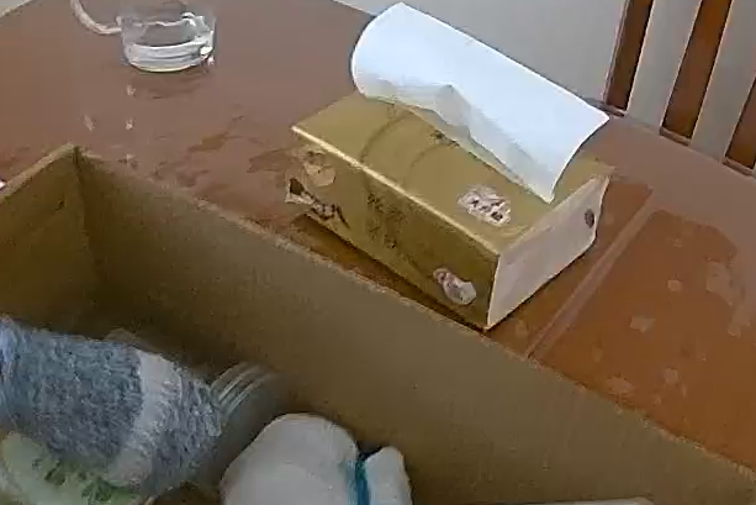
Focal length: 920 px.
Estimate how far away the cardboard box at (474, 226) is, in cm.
46.2
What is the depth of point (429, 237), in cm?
41.9
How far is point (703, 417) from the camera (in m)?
0.417
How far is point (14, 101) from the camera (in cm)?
53.7
